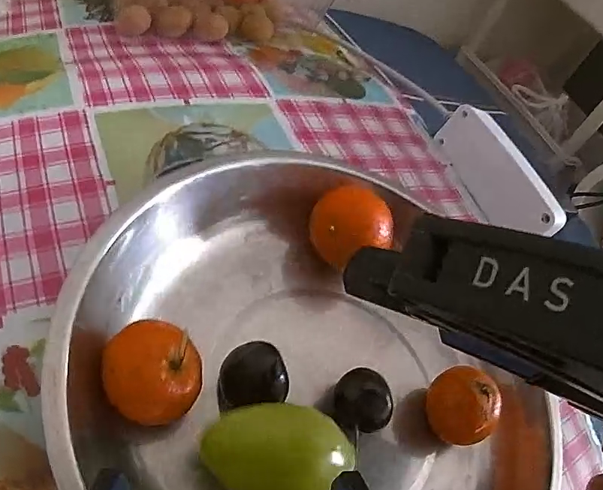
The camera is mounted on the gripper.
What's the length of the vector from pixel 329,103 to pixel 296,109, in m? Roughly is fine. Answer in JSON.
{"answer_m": 0.03}

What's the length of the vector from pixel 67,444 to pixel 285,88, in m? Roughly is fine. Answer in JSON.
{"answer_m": 0.28}

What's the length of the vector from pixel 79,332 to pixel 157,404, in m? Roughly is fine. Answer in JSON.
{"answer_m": 0.04}

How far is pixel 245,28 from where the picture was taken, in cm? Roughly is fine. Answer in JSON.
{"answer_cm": 35}

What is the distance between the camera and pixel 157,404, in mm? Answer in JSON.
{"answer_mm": 141}

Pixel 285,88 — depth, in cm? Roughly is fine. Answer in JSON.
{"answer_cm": 32}

